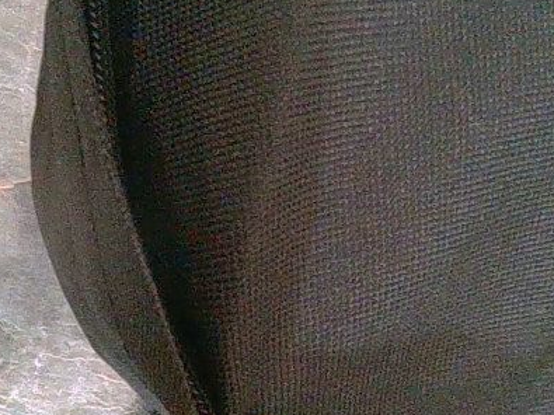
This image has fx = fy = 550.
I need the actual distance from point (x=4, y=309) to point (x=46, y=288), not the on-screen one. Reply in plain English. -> The Euclidean distance from point (x=4, y=309) to point (x=46, y=288) measures 1.7cm.
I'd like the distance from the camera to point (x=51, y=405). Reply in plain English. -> Along the camera's viewing axis, point (x=51, y=405) is 19.5cm out.
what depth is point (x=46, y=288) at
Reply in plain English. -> Point (x=46, y=288) is at a depth of 19.4cm.
